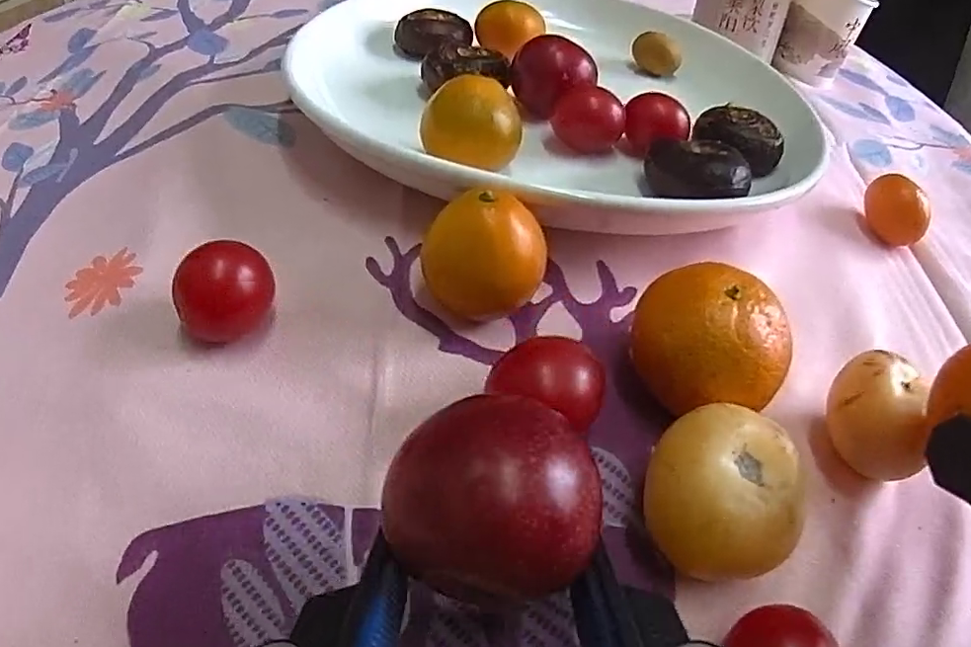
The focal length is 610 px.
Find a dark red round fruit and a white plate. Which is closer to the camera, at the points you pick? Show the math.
Dark red round fruit: at (491, 494), depth ≈ 9.6 cm
White plate: at (336, 70), depth ≈ 25.4 cm
Depths: 9.6 < 25.4
Closer to the camera: dark red round fruit
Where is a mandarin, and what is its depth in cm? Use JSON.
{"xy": [710, 336], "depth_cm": 14.6}
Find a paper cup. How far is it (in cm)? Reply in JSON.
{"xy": [825, 19], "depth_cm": 31.9}
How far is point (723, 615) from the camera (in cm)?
13.8
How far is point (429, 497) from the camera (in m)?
0.098
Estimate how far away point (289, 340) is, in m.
0.175
